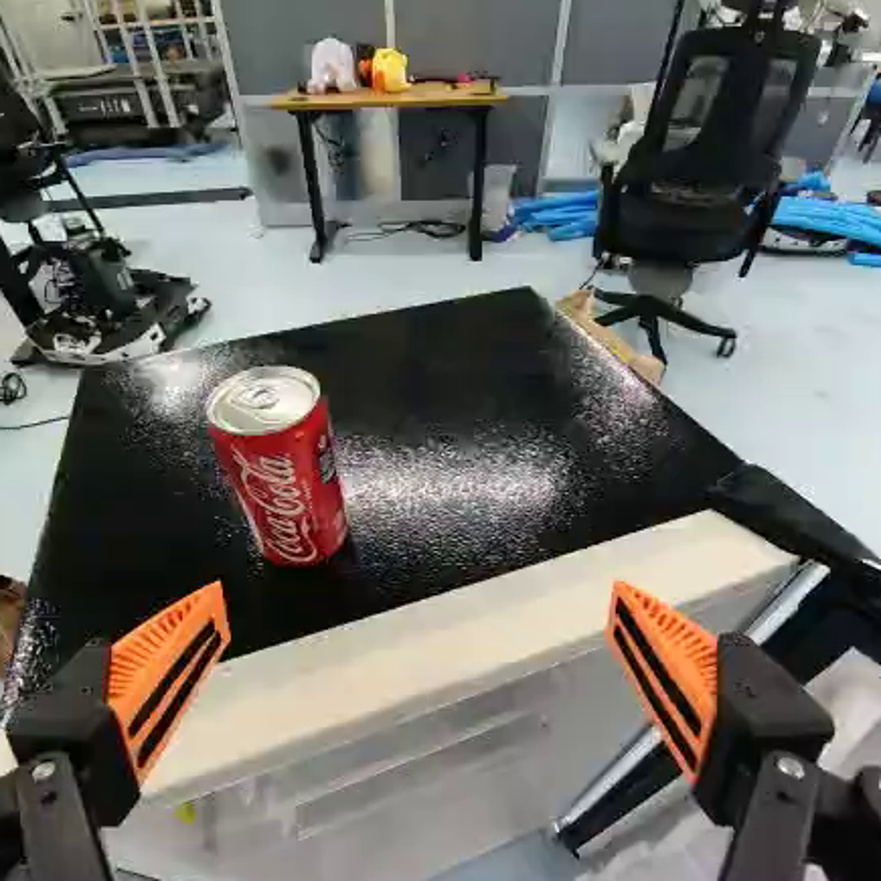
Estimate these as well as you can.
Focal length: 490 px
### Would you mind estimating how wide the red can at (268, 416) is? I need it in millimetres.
Close to 52mm.

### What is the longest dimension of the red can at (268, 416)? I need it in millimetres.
Maybe 110mm.

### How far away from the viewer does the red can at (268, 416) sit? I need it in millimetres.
Looks like 223mm.

